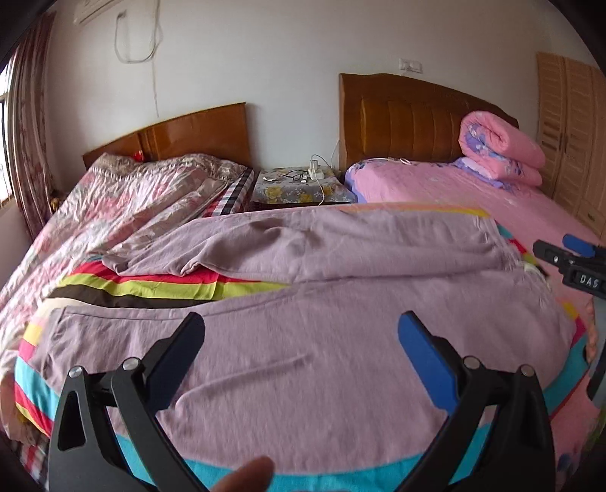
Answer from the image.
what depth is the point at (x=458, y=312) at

about 26.0 cm

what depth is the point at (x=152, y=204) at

about 91.1 cm

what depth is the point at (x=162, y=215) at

about 88.5 cm

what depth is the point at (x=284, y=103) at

about 133.5 cm

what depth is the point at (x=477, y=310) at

about 25.3 cm

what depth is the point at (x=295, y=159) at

about 156.6 cm

